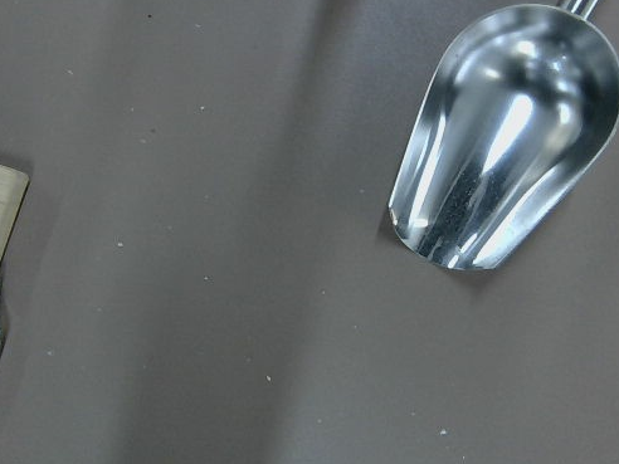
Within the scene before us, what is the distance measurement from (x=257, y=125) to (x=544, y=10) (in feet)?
0.558

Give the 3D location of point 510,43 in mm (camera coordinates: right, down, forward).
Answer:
(110, -103, 317)

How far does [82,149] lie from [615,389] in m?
0.342

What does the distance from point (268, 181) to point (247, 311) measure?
0.078 metres

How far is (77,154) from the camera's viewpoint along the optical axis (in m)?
0.350

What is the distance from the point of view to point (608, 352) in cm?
33.7

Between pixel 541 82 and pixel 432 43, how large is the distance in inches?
2.75

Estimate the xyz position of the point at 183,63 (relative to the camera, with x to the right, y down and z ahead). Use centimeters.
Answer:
(-7.8, -10.4, 35.4)

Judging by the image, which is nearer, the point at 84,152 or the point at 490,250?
the point at 490,250

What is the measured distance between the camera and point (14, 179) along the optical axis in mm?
335

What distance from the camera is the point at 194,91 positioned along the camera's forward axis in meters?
0.353

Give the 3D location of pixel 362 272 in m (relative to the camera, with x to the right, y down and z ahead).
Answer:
(0.031, 0.024, 0.343)

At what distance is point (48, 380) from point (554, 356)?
0.293 m

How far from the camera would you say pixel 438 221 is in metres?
0.327

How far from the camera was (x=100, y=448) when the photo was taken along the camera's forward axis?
336 mm

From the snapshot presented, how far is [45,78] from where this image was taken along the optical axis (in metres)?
0.354

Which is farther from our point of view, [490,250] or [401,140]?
[401,140]

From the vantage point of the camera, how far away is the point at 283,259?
0.344m

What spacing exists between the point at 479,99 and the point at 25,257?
0.917 feet

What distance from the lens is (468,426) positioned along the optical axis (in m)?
0.335
